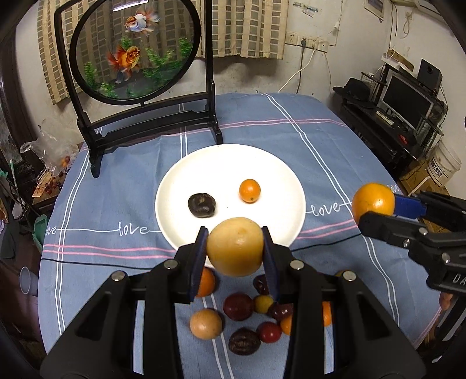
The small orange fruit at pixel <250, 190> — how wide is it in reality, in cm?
3.7 cm

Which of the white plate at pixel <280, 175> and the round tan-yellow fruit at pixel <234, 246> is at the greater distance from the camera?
The white plate

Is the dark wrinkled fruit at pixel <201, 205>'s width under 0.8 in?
No

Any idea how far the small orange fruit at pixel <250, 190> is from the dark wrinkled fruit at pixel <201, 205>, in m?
0.083 m

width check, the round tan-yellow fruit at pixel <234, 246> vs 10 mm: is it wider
Yes

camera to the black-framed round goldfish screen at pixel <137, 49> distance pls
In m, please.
0.256 m

